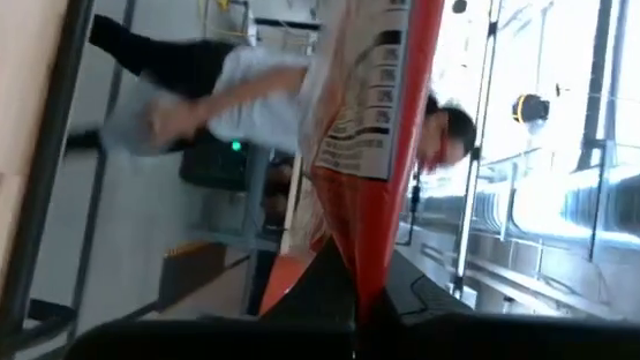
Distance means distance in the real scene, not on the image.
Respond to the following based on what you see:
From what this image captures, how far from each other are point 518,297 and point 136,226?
298.5 cm

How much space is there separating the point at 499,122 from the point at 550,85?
491mm

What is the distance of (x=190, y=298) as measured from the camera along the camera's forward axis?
10.002 feet

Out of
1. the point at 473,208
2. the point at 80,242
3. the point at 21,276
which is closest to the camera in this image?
the point at 21,276

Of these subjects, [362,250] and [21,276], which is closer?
[362,250]

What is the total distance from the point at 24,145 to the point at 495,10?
4065 millimetres

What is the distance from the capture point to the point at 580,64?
3050 mm

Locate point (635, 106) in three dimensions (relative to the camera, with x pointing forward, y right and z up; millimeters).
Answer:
(2795, 2346, 544)

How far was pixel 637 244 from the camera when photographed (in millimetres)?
2647

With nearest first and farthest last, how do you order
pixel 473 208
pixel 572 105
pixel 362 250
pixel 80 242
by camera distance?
pixel 362 250, pixel 80 242, pixel 572 105, pixel 473 208

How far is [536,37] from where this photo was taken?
3.33 m

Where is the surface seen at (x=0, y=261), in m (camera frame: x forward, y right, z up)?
(0.423, -0.376, -0.096)

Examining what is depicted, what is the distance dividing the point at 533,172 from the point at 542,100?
0.62 m

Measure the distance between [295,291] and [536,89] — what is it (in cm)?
383.9

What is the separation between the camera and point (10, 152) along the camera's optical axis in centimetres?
41.3

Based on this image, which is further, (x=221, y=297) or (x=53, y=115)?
(x=221, y=297)

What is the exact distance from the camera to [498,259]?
3.40 metres

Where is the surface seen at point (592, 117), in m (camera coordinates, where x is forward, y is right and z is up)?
(2.965, 2.148, 0.496)

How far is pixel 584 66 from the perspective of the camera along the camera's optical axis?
3.03 meters

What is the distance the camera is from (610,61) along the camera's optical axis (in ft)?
9.55

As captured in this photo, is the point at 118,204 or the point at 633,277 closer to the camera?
the point at 118,204

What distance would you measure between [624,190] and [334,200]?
3390mm

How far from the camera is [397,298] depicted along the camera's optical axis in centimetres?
6.6
